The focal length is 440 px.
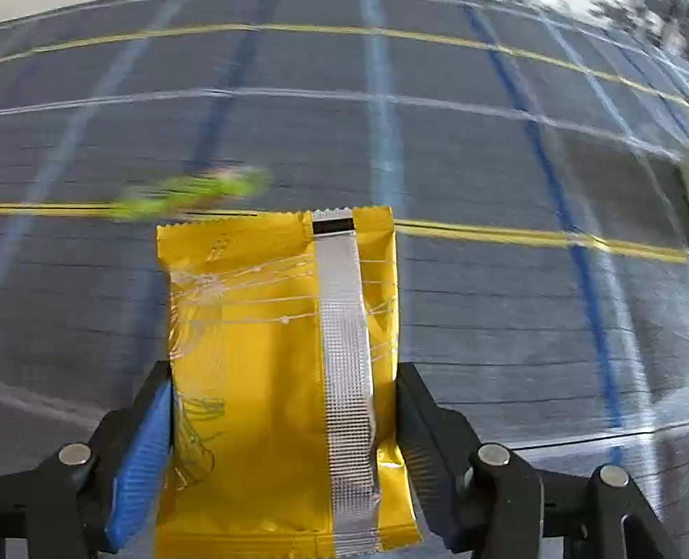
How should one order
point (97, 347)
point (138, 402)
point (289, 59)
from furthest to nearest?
point (289, 59) > point (97, 347) > point (138, 402)

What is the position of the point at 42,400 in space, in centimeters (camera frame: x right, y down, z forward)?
(-12.5, 5.4, 14.5)

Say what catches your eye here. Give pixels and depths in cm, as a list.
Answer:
- small green wrapped sweet [191,189]: 19.4 cm

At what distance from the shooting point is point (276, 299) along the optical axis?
0.384ft

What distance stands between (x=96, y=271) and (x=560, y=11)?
1152 mm

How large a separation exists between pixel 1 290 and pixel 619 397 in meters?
0.305

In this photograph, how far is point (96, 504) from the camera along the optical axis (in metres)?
0.061

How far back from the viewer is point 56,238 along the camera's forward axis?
0.191 meters

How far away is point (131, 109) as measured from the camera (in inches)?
9.94

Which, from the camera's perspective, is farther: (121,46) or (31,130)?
(121,46)

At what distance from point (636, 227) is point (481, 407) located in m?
0.164

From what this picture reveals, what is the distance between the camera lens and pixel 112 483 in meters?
0.064

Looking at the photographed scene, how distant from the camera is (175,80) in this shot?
27.3 cm

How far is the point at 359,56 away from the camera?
29.9 centimetres

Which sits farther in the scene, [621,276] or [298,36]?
[298,36]

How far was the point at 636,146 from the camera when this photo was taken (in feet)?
0.898

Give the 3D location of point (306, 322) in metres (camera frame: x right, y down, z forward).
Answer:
(-0.010, 0.011, 0.114)

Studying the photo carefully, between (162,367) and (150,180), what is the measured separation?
0.147 meters
